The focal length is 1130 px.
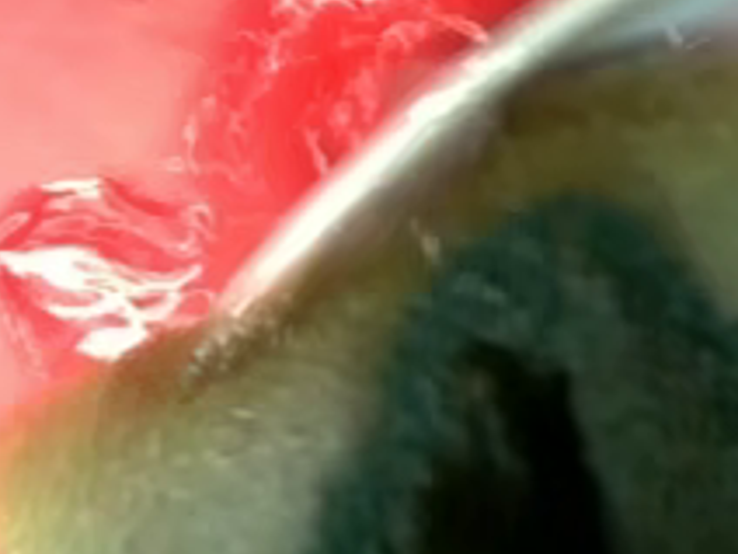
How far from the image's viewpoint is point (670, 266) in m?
0.068

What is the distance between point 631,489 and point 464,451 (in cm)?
1.1

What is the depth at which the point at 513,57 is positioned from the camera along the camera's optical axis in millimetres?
71

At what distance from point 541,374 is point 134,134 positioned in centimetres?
3.4

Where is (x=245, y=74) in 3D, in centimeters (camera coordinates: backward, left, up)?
(-8.0, 0.8, 1.4)

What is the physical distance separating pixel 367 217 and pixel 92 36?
0.85 inches

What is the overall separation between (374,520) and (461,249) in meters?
0.018

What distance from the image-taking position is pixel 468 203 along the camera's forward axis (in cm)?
7.2

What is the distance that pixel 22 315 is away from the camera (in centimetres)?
9.5

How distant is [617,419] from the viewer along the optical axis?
68mm

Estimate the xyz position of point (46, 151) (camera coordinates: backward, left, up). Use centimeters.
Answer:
(-8.6, 2.1, 0.9)

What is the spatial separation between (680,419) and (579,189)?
0.051ft

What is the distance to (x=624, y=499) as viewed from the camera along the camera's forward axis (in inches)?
2.68

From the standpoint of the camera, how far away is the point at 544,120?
7.1 centimetres

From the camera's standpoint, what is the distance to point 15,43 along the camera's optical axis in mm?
82

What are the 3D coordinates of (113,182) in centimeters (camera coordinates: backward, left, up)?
(-8.7, 1.7, 0.7)

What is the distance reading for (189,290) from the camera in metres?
0.091
